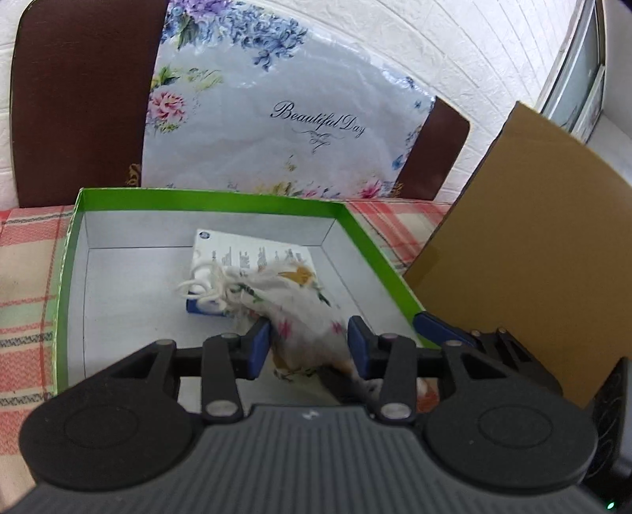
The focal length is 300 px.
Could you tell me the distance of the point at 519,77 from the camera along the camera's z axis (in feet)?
1.931

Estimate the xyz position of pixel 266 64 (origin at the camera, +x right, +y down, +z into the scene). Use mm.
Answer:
(-48, -221, 286)

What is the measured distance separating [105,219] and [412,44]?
506 millimetres

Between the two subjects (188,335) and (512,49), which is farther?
(512,49)

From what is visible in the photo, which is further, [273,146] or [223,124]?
[273,146]

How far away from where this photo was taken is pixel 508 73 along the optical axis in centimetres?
55.1

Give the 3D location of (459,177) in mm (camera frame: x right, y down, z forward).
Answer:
(432, -224, 742)

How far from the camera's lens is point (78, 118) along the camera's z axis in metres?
0.209

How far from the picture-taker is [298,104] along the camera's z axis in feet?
1.135

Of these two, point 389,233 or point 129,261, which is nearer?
point 129,261

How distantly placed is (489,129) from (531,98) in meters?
0.319

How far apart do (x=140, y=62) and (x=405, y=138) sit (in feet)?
1.500

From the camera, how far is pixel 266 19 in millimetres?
245

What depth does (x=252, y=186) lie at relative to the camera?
0.406 metres

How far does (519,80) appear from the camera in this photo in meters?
0.598

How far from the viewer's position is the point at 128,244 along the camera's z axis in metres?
0.241

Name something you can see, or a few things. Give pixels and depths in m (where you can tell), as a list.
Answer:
- checked tablecloth (27, 253)
- printed leaflet (252, 253): 0.260 m
- green box (67, 276): 0.142 m

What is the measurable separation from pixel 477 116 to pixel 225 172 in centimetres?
65.4
